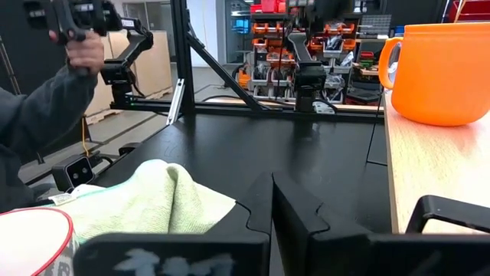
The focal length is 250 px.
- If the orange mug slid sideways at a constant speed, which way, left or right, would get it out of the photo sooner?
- Right
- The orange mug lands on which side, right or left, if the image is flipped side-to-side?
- Left
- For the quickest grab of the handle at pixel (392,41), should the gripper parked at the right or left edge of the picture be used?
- Right
